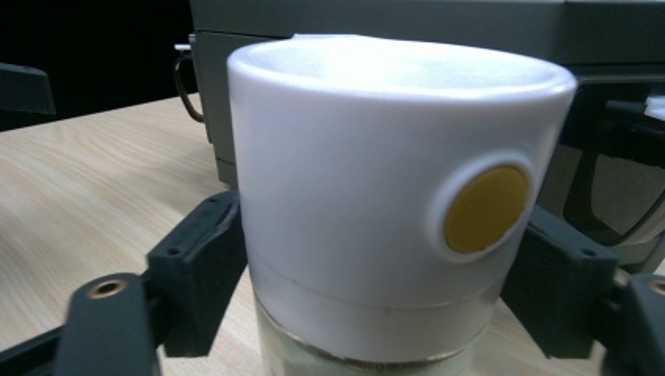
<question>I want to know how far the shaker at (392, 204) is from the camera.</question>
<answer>The z-distance from the camera to the shaker at (392, 204) is 46 millimeters.</answer>
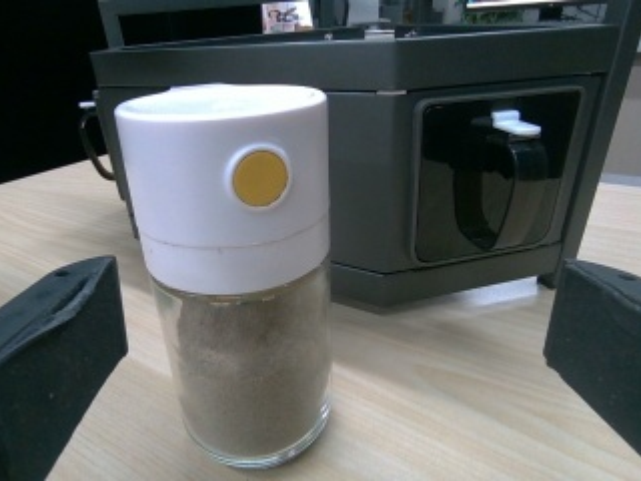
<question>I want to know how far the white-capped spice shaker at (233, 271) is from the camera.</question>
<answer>The z-distance from the camera to the white-capped spice shaker at (233, 271) is 112 millimeters.</answer>
